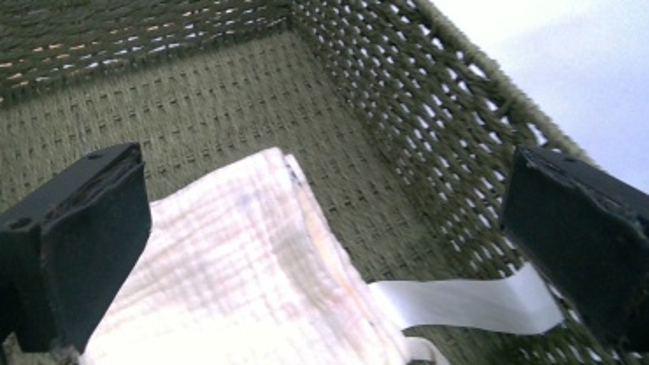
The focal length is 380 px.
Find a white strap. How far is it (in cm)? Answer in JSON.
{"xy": [463, 302], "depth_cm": 18.6}
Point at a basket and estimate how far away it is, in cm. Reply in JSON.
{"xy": [418, 90], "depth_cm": 21.0}
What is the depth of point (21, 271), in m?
0.06
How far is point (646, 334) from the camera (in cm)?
6.2
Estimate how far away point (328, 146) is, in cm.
27.6
